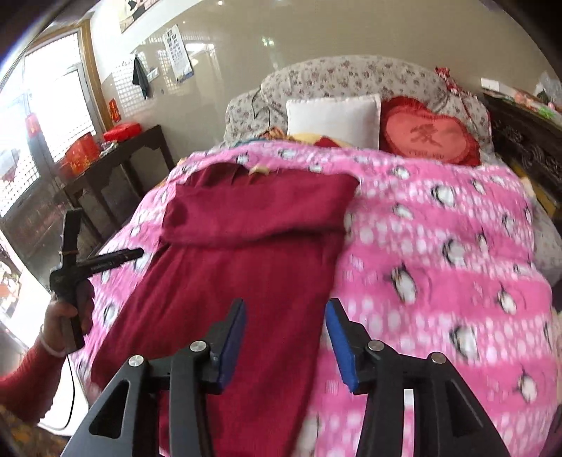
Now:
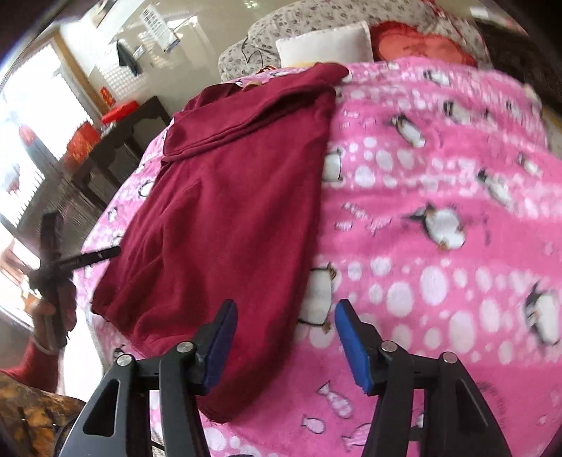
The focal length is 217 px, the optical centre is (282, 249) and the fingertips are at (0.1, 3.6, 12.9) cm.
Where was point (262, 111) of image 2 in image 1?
[270, 235]
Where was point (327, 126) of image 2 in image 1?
[332, 274]
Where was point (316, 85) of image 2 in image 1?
[329, 223]
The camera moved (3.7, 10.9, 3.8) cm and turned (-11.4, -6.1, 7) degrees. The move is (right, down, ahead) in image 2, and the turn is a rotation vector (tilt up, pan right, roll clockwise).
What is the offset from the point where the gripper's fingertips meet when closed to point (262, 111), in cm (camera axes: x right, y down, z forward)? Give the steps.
In image 1: (270, 235)
Lens distortion: too large to triangulate
Depth: about 26.3 cm
Right of the camera: about -2.7 cm
Down from the camera: about -19.5 cm
Offset = (right, down, depth) - fingertips = (-2.7, -19.5, 26.3) - (0.1, 3.6, 12.9) = (-2.8, -23.1, 13.4) cm
Between the fingers? no
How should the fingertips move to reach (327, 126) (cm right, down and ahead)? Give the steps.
In image 1: (332, 274)
Lens distortion: too large to triangulate
Depth: about 21.0 cm
Right of the camera: about 5.1 cm
Down from the camera: about -13.6 cm
Offset = (right, down, depth) - fingertips = (5.1, -13.6, 21.0) - (0.1, 3.6, 12.9) = (5.0, -17.2, 8.1) cm
Between the fingers? no
